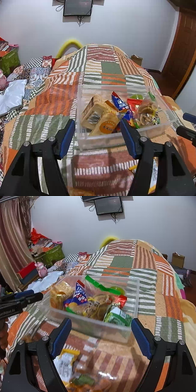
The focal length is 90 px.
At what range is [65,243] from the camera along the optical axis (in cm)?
157.2

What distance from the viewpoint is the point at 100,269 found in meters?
0.423

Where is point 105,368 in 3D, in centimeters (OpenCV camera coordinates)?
(1.4, 14.4, 13.7)

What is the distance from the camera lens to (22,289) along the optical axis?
86.7 centimetres

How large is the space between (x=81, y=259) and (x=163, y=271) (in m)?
0.859

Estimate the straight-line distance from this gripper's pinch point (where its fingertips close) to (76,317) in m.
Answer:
0.061

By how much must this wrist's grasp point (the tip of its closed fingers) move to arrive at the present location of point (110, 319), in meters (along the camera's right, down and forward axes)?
(0.019, 0.011, 0.050)

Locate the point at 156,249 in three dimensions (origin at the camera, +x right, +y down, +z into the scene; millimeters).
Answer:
(470, -367, 589)

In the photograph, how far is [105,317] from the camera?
0.184 meters

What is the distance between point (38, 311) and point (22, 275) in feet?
3.001

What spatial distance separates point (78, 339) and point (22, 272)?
1144 mm

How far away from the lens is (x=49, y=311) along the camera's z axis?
0.212m

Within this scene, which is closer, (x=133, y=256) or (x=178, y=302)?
(x=178, y=302)

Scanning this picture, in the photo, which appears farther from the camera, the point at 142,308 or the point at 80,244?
the point at 80,244

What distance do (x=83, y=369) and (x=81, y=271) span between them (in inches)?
16.30

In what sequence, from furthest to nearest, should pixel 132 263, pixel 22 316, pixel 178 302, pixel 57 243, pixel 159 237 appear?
1. pixel 57 243
2. pixel 159 237
3. pixel 132 263
4. pixel 22 316
5. pixel 178 302

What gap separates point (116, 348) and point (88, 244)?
1677mm

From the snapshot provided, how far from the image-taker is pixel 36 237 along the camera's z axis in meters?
1.413

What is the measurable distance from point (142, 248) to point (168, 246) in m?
1.111

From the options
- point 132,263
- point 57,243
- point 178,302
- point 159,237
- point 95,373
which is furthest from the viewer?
point 57,243

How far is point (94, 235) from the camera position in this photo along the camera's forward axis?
1351 mm

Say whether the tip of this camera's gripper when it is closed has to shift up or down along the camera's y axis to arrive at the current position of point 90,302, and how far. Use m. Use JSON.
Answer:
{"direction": "up", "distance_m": 0.023}

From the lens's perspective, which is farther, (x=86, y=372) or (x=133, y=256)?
(x=133, y=256)

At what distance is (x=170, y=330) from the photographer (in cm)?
16.4

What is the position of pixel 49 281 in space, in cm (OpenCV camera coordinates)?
(-45.5, -12.2, 78.3)

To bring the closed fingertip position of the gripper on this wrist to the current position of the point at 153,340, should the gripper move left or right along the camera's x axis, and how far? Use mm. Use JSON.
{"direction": "right", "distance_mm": 45}

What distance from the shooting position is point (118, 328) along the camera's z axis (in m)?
0.138
